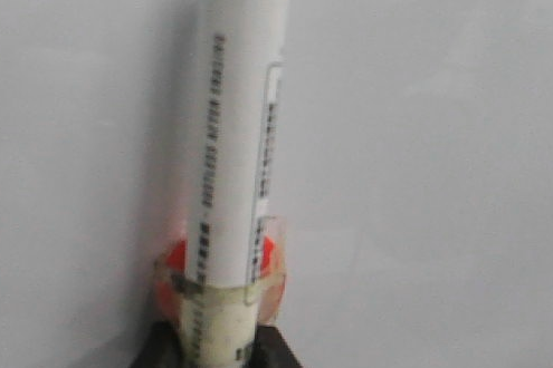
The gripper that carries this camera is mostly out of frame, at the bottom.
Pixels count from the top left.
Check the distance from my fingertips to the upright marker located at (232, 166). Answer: around 4.9 centimeters
